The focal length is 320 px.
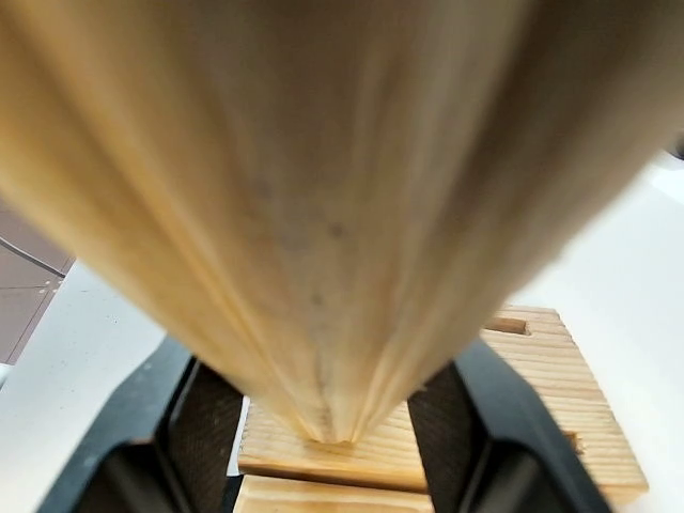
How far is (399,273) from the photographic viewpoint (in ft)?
0.176

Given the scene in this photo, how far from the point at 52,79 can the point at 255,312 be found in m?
0.046

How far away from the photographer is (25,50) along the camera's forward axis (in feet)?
0.151

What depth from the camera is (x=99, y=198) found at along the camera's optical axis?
0.051 m

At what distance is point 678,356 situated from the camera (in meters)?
0.249

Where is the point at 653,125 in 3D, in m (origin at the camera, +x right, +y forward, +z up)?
(0.050, 0.050, 0.024)

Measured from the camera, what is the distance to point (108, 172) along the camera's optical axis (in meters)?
0.050

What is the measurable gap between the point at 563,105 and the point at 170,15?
56 mm

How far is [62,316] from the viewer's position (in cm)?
25.2

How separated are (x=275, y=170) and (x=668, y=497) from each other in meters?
0.266

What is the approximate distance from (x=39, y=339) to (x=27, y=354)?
0.041 feet

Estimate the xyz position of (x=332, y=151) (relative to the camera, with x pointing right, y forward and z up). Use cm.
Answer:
(-0.1, 4.7, 1.8)

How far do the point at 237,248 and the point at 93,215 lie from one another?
23mm

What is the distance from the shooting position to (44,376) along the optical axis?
0.219 meters

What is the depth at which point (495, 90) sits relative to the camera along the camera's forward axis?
47 millimetres

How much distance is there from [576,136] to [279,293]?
52mm

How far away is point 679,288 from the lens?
1.003 feet

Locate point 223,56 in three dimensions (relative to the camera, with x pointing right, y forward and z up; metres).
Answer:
(-0.015, 0.044, 0.030)
